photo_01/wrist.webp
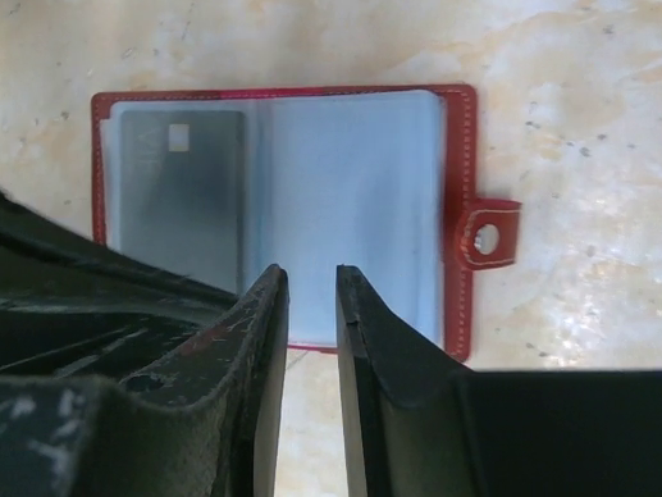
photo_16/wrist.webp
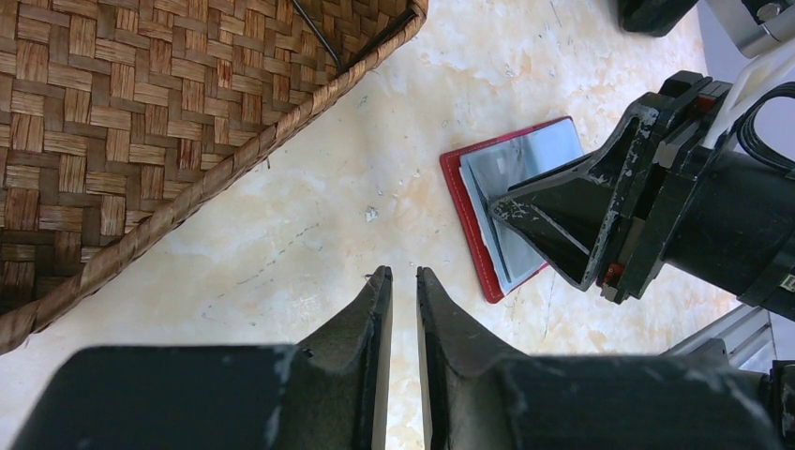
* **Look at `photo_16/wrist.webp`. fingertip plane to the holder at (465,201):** 10 centimetres
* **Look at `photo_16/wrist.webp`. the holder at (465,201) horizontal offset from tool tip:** 4 centimetres to the right
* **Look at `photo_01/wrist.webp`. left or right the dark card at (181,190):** left
